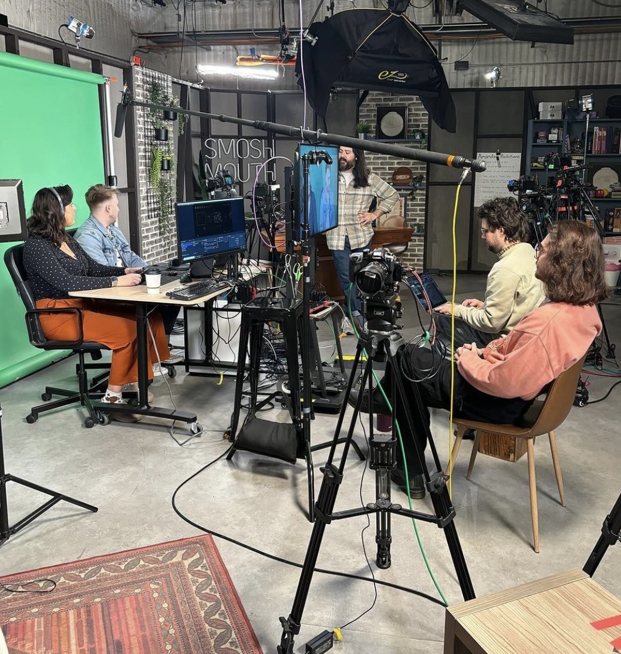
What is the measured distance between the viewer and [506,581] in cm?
230

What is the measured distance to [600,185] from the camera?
7.90 m

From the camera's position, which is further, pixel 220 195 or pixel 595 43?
pixel 595 43

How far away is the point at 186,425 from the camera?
12.1 feet

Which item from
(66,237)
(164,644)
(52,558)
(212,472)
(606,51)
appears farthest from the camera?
(606,51)

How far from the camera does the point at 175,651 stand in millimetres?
1967

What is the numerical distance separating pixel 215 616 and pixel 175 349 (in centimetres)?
308

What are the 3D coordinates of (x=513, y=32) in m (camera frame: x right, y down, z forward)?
(1.32, -1.91, 4.35)

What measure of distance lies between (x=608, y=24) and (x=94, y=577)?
720cm

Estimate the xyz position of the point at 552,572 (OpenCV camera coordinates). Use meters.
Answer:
(0.86, 0.87, 2.36)

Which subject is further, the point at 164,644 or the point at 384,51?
the point at 384,51

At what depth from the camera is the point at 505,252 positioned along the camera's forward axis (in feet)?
10.7

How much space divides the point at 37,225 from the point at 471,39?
236 inches

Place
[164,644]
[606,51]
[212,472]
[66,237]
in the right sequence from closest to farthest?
[164,644] → [212,472] → [66,237] → [606,51]

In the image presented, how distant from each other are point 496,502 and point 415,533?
55 centimetres

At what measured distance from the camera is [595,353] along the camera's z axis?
4826mm

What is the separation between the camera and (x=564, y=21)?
6.86m

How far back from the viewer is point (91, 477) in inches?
121

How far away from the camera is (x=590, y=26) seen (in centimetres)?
698

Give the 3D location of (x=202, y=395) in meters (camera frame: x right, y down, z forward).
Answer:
(-0.67, 0.43, 4.17)

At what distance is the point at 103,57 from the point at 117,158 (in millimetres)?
914

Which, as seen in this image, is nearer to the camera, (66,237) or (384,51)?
(66,237)

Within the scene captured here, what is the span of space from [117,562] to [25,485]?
0.51 m
